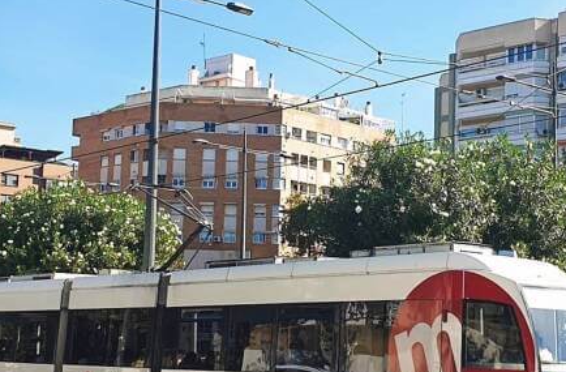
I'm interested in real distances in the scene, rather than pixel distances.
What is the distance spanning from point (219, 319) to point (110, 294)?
3.65m

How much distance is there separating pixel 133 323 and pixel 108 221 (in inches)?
687

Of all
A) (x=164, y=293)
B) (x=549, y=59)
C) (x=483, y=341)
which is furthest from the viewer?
(x=549, y=59)

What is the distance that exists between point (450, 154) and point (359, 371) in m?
19.7

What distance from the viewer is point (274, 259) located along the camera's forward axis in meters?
19.3

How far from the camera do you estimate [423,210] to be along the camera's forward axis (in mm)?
33961

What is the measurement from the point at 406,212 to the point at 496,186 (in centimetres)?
302

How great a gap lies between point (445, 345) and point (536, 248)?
18715 millimetres

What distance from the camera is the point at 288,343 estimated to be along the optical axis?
1819 cm

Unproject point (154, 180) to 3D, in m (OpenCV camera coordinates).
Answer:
(-2.97, -0.12, 23.79)

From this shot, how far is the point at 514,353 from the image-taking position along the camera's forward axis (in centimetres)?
1521

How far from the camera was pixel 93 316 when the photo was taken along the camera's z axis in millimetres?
22484

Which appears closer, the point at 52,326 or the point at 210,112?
the point at 52,326

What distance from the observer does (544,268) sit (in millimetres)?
16475

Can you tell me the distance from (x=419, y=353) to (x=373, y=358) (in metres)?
0.98

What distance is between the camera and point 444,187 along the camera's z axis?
3390 centimetres

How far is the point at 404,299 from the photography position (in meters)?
16.4

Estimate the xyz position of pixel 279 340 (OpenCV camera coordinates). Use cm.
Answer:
(-6, 274, 1835)

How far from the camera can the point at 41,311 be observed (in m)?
23.9

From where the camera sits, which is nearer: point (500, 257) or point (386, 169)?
point (500, 257)

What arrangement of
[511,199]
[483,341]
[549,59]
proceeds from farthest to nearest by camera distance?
[549,59], [511,199], [483,341]

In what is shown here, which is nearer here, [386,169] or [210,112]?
[386,169]

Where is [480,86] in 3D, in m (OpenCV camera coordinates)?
(15.00, -7.52, 80.08)
